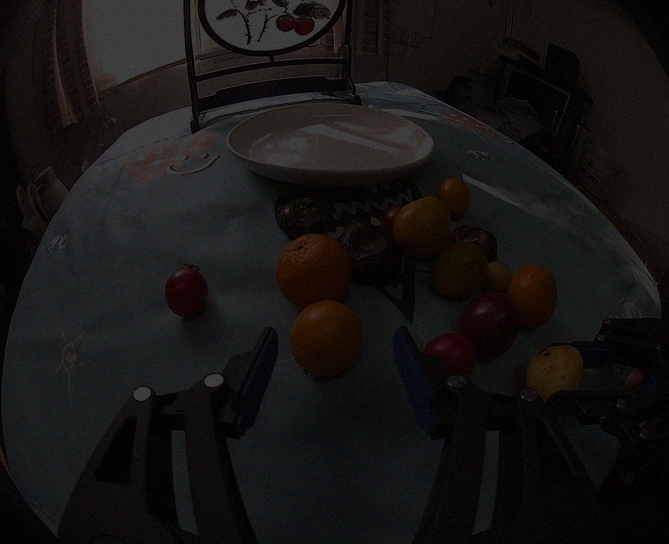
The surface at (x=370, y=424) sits 4.5 inches from the camera.
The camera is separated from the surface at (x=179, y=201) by 9.0 inches.
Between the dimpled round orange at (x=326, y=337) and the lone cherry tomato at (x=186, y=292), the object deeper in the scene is the lone cherry tomato.
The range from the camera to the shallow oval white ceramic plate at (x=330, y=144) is 12.2 inches.
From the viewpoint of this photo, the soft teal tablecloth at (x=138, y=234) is 7.6 inches away.
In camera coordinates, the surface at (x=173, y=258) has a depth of 7.1 inches.
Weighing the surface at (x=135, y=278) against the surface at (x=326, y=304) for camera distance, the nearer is the surface at (x=326, y=304).
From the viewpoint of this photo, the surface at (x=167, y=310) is 5.9 inches away.
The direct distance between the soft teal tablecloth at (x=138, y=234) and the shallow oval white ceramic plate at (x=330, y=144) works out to 9.9 inches.
